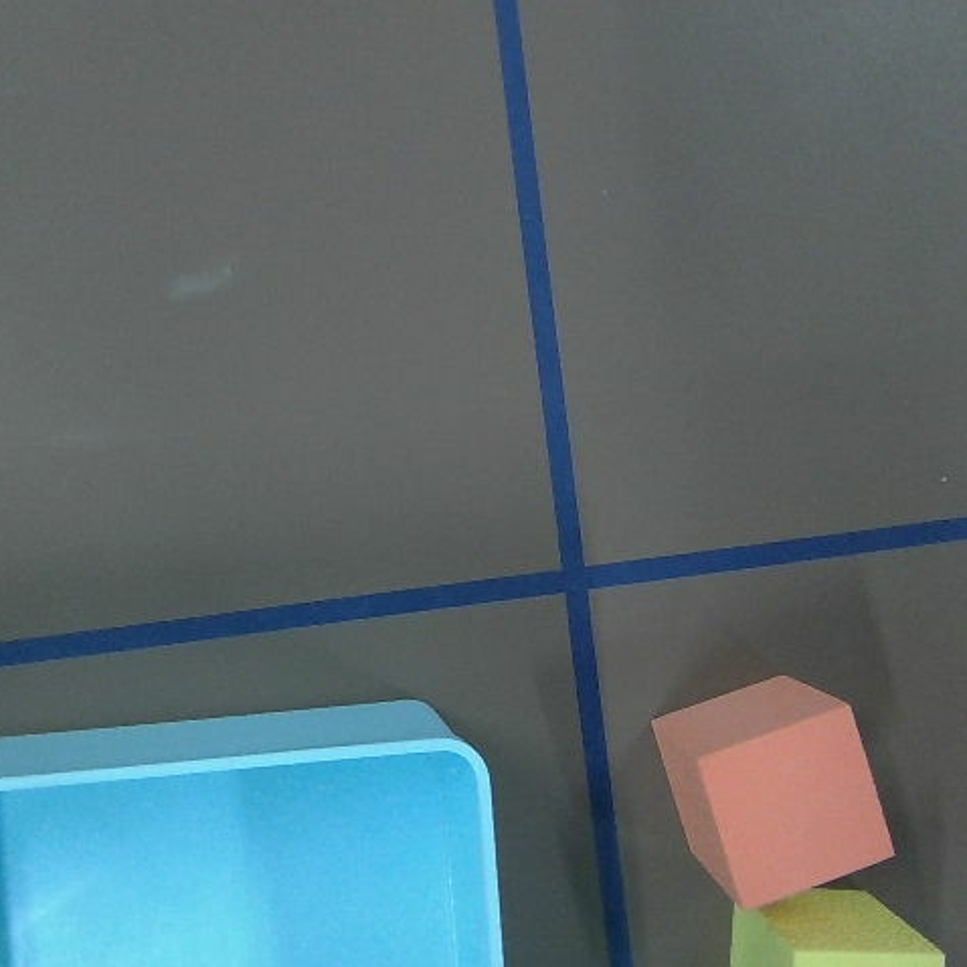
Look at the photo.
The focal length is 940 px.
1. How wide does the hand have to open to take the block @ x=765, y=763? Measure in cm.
Around 7.9 cm across.
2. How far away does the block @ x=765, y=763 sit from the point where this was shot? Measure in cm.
I'd estimate 35.5 cm.
